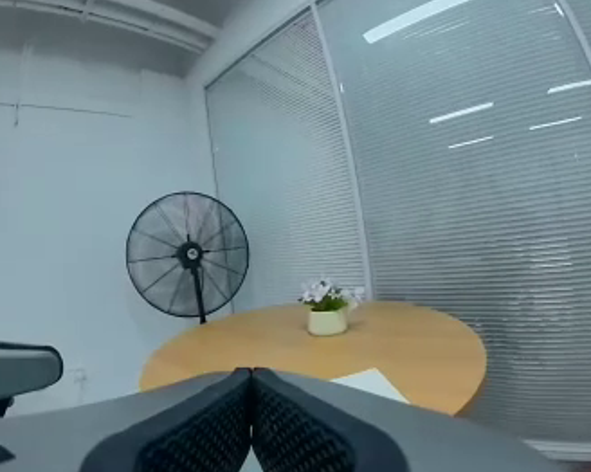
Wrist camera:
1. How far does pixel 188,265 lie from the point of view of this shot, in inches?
Its depth is about 62.7 in.
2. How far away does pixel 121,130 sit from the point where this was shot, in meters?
That's 1.651 m.
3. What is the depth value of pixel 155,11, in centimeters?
About 141.7 cm from the camera.
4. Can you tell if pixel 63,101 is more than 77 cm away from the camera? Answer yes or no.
yes
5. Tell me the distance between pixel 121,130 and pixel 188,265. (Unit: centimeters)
The distance is about 112.9 cm.
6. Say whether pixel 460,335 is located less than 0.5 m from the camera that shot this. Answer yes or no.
no
